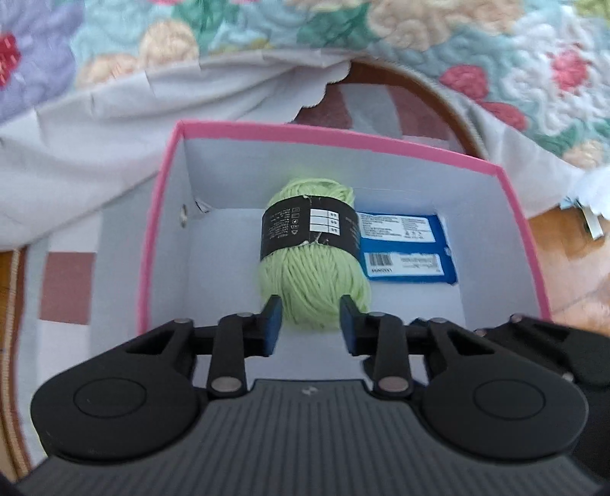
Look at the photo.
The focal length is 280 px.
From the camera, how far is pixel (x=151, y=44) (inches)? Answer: About 6.3 in
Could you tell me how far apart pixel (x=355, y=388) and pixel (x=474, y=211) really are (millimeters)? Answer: About 267 mm
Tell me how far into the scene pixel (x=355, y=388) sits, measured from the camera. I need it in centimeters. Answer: About 6.1 cm
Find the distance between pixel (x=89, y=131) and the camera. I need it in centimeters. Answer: About 17.4 cm
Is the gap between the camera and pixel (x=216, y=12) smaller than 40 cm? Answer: Yes
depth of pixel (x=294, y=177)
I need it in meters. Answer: About 0.224 m
